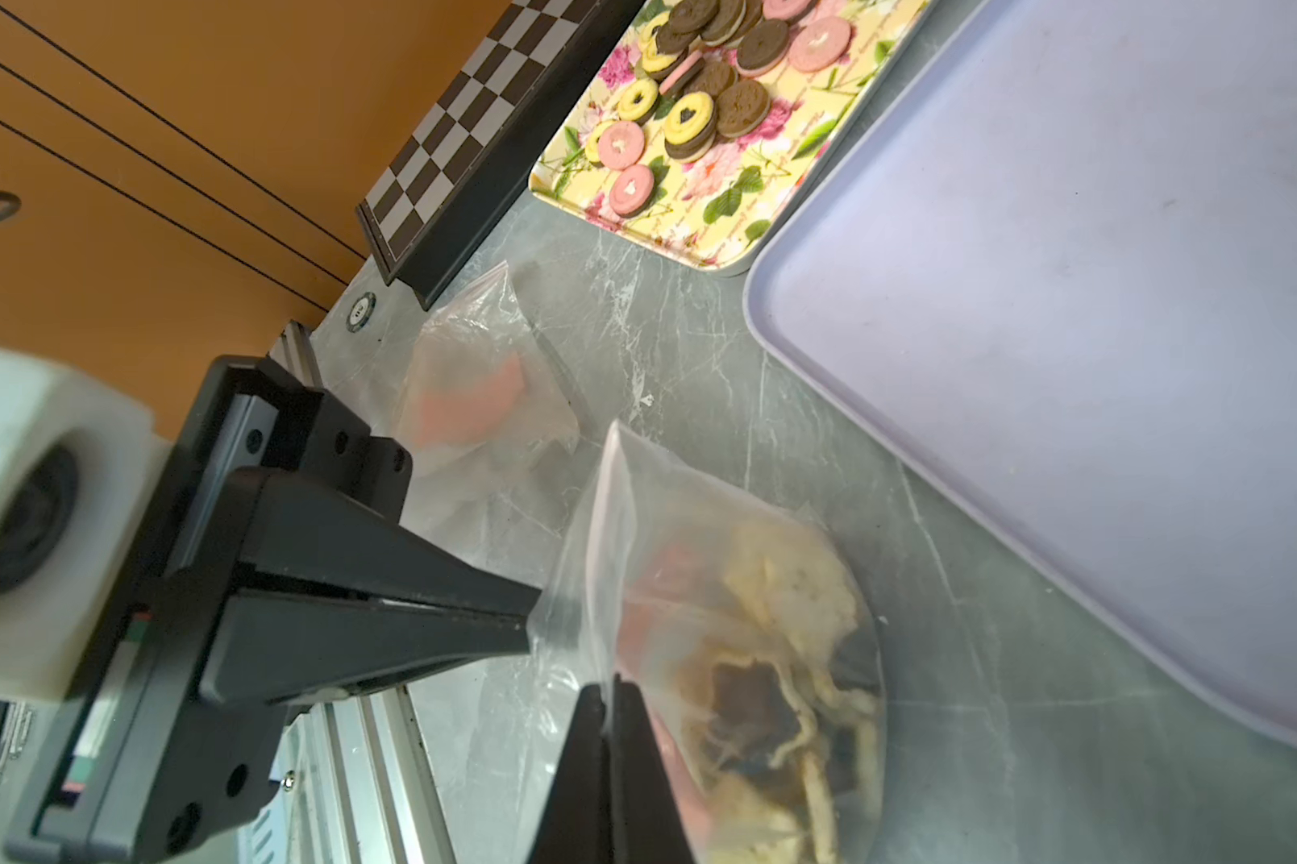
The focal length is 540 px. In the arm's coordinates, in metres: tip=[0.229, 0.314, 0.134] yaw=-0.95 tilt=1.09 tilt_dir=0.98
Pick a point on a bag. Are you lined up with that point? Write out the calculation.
Bag: pixel (480, 413)
Spot straight below the gripper: (815, 726)
Offset right in the image ~ -0.179 m
Offset up in the image ~ 0.164 m
Image right, in the arm's axes = (cos(yaw), sin(yaw)) = (cos(-0.95), sin(-0.95)) = (0.582, -0.813)
Image up, in the arm's axes = (-sin(yaw), cos(yaw)) = (0.813, 0.582)
Move = offset right * image right + offset up * image up = -0.179 * (0.582, -0.813) + 0.164 * (0.813, 0.582) = (0.029, 0.241) m
Target = tip + move = (0.229, 0.314) + (0.029, 0.241) = (0.258, 0.555) m
Length of the move = sqrt(0.029**2 + 0.241**2) = 0.243 m
Lined up (within 0.02 m)? 0.243 >= 0.02, so no
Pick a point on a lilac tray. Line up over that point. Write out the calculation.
Lilac tray: pixel (1082, 283)
Spot straight below the gripper: (815, 726)
Offset right in the image ~ 0.113 m
Offset up in the image ~ 0.122 m
Image right, in the arm's axes = (cos(yaw), sin(yaw)) = (cos(-0.95), sin(-0.95)) = (0.582, -0.813)
Image up, in the arm's axes = (-sin(yaw), cos(yaw)) = (0.813, 0.582)
Move = offset right * image right + offset up * image up = 0.113 * (0.582, -0.813) + 0.122 * (0.813, 0.582) = (0.165, -0.021) m
Target = tip + move = (0.229, 0.314) + (0.165, -0.021) = (0.394, 0.293) m
Length of the move = sqrt(0.165**2 + (-0.021)**2) = 0.166 m
Already lined up (within 0.02 m)? 0.166 >= 0.02, so no
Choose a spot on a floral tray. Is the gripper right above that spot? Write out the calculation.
Floral tray: pixel (721, 199)
Spot straight below the gripper: (815, 726)
Offset right in the image ~ -0.005 m
Offset up in the image ~ 0.232 m
Image right, in the arm's axes = (cos(yaw), sin(yaw)) = (cos(-0.95), sin(-0.95)) = (0.582, -0.813)
Image up, in the arm's axes = (-sin(yaw), cos(yaw)) = (0.813, 0.582)
Move = offset right * image right + offset up * image up = -0.005 * (0.582, -0.813) + 0.232 * (0.813, 0.582) = (0.186, 0.139) m
Target = tip + move = (0.229, 0.314) + (0.186, 0.139) = (0.415, 0.453) m
Length of the move = sqrt(0.186**2 + 0.139**2) = 0.232 m
Lined up (within 0.02 m)? 0.232 >= 0.02, so no
